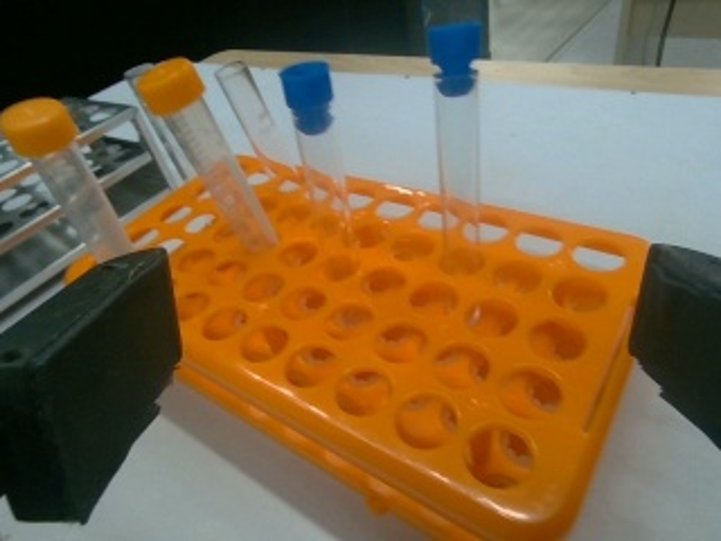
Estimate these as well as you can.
Compare the depth of pixel <548, 222> and pixel <600, 98>. Which is farther?
Pixel <600, 98>
Compare the depth of pixel <91, 341> and pixel <433, 127>. Which is farther?
Pixel <433, 127>
Compare the depth of pixel <571, 154> and pixel <309, 118>. Which is farther?
Pixel <571, 154>
Quick one: depth of pixel <591, 179>?
29.6 cm
If you stretched a string from pixel <591, 179> straight to pixel <600, 98>, how long would it be?
11.6 cm
